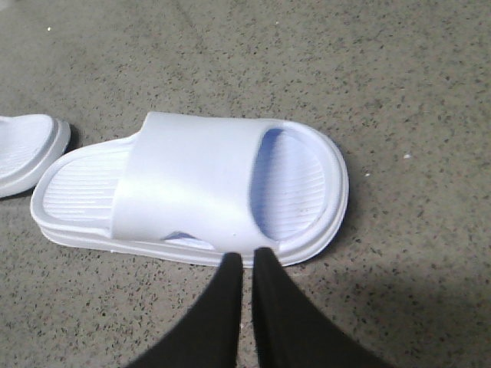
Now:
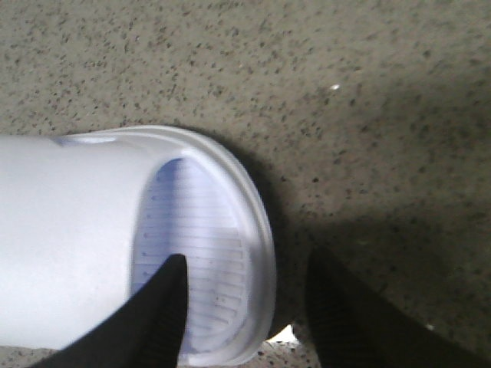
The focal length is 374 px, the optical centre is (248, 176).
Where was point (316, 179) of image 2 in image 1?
[373, 151]
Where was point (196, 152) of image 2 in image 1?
[292, 124]
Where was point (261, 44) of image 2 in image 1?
[336, 78]
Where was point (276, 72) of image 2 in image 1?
[346, 92]
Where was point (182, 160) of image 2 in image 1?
[280, 134]
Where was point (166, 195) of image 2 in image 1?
[268, 154]
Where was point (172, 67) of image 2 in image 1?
[272, 93]
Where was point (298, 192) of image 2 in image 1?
[359, 159]
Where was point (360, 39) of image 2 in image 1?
[403, 72]
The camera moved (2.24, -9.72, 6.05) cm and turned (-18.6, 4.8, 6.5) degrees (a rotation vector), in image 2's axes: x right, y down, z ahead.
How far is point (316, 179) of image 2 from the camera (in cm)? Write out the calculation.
In image 1: (373, 151)
Lens distortion: small
Corrected for the turn = (373, 151) rotated by (18.6, -4.8, -6.5) degrees = (337, 11)
Disparity in y = 11 - 179 = -168 px
Pixels from centre = 11 - 176 = -165 px
Depth = (focal length * move down - pixels from centre * move ahead) / disparity = (374 * (-9.72) - (-165) * 6.05) / (-168) = (-3635.28 - (-998.25)) / (-168) = -2637.03 / (-168) = 15.7 cm
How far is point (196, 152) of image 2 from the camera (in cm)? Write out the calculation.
In image 1: (292, 124)
Lens distortion: small
Corrected for the turn = (292, 124) rotated by (18.6, -4.8, -6.5) degrees = (249, -13)
Disparity in y = -13 - 152 = -165 px
Pixels from centre = -13 - 176 = -189 px
Depth = (focal length * move down - pixels from centre * move ahead) / disparity = (374 * (-9.72) - (-189) * 6.05) / (-165) = (-3635.28 - (-1143.45)) / (-165) = -2491.83 / (-165) = 15.1 cm
